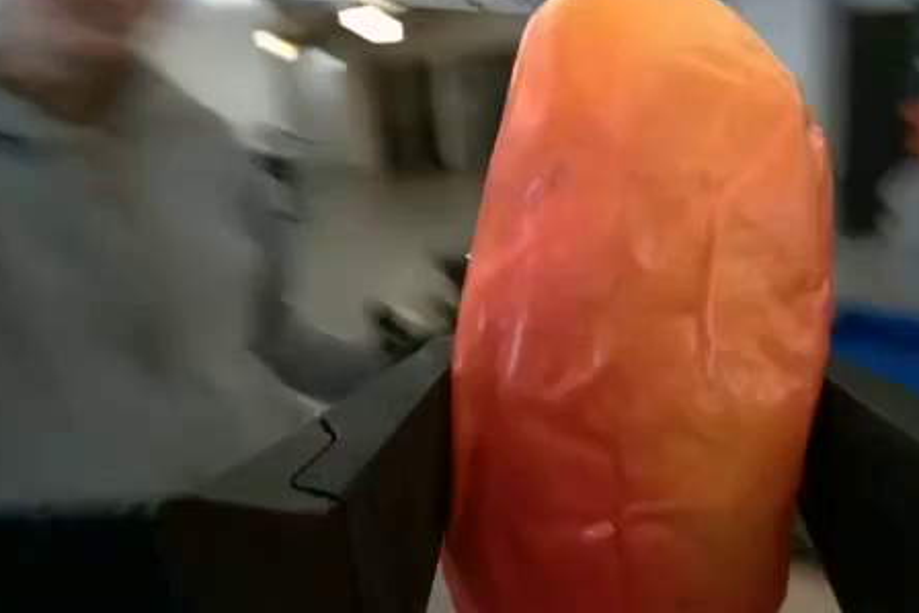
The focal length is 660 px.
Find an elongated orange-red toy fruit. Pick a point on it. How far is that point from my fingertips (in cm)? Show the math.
Where the fingertips would meet: pixel (612, 359), depth ~ 10.9 cm
Elongated orange-red toy fruit: pixel (647, 316), depth ~ 8.1 cm
Ahead = object depth - fingertip depth = 8.1 - 10.9 = -2.8 cm
Right of the fingertips ~ 0.2 cm
Down from the fingertips ~ -1.0 cm
Total distance = sqrt(ahead**2 + right**2 + down**2) = sqrt((-2.8)**2 + 0.2**2 + (-1.0)**2) = 3.0 cm
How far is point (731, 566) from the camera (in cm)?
8.2
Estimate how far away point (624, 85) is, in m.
0.09
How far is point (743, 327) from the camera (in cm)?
8.1
